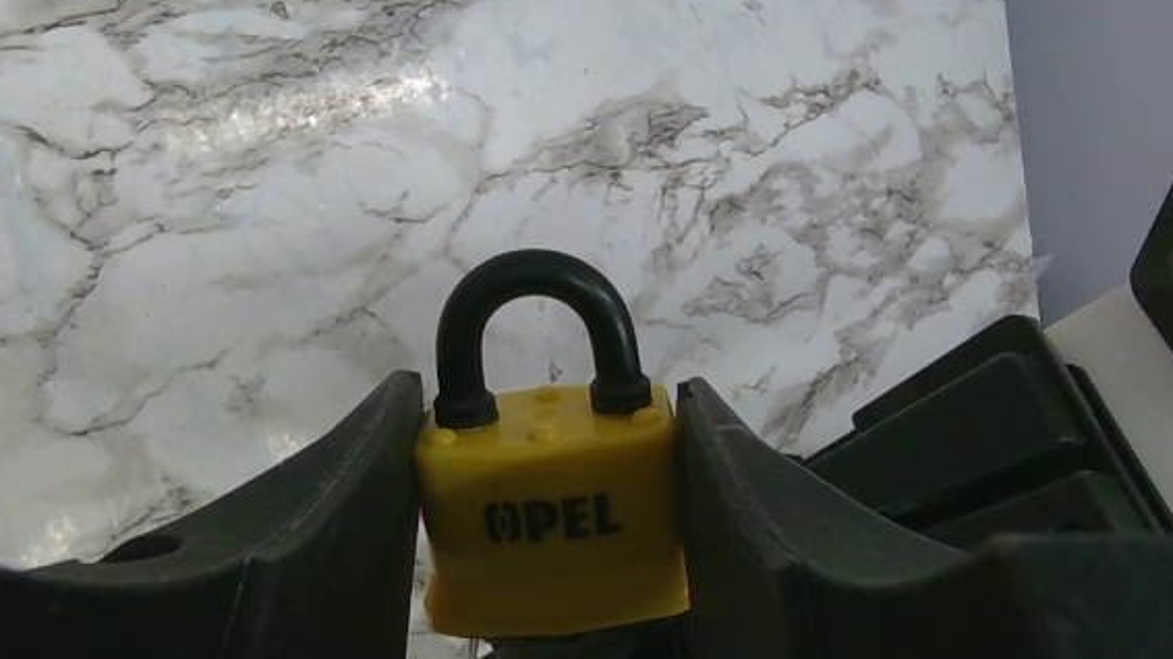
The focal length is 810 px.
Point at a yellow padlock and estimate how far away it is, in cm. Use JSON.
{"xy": [550, 481], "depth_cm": 12.6}
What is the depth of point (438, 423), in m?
0.133
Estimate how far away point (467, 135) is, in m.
0.337
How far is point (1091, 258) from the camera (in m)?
0.602
